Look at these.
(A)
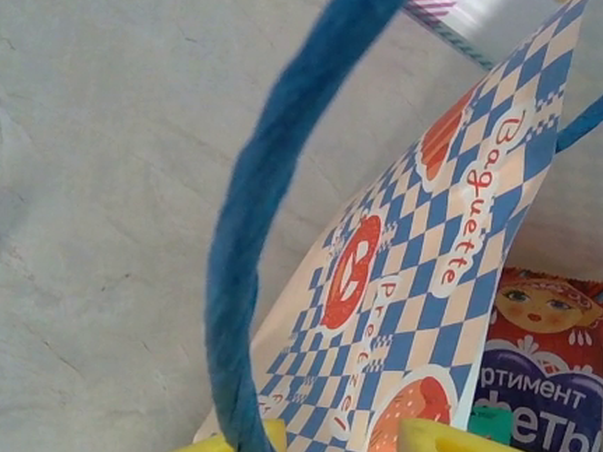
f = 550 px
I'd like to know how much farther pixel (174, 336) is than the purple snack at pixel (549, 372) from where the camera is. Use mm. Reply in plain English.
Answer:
86 mm, approximately.
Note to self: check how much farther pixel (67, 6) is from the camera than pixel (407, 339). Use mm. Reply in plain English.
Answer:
It's 252 mm deeper.
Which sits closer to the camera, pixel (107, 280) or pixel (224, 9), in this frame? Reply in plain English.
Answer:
I'd say pixel (107, 280).
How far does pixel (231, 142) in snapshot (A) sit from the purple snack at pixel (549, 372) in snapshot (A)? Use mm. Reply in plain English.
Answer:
Approximately 261 mm.
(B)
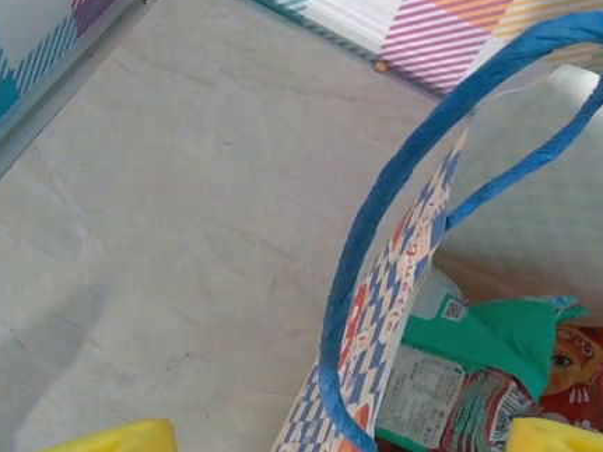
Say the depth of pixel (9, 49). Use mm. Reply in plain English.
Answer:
It's 476 mm away.
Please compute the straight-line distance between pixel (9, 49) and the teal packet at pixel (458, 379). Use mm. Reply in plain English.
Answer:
Roughly 442 mm.
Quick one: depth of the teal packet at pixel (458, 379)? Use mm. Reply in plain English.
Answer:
It's 291 mm away.
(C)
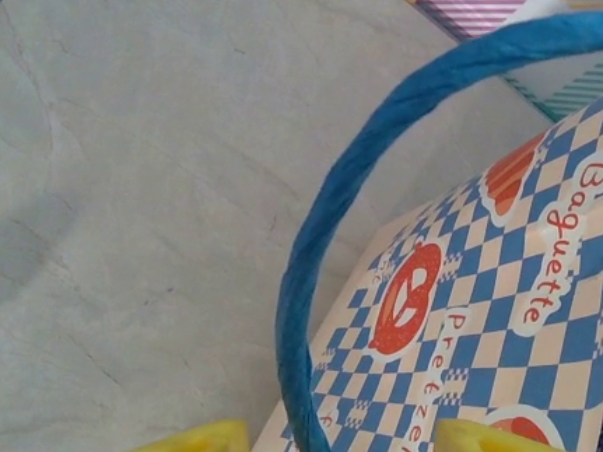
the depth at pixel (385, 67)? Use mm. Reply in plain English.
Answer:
Depth: 466 mm.
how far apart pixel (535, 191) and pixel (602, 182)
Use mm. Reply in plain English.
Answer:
Roughly 28 mm in a straight line.
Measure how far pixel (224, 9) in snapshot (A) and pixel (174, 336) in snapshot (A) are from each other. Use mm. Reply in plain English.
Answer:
Close to 259 mm.
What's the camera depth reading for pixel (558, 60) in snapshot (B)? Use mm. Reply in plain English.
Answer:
Approximately 495 mm.
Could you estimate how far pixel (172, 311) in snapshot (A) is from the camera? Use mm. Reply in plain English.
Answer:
Looks like 351 mm.
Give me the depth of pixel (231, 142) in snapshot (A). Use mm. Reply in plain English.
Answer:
Close to 404 mm.
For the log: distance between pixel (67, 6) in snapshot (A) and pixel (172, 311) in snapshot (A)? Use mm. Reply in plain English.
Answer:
Close to 229 mm.
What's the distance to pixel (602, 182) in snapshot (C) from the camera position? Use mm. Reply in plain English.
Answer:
I'd say 140 mm.
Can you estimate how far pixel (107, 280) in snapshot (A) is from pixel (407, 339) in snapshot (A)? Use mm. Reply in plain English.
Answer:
My estimate is 247 mm.
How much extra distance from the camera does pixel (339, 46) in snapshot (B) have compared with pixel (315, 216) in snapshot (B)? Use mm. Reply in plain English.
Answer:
By about 101 mm.
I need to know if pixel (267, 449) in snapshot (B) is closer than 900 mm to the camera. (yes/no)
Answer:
yes
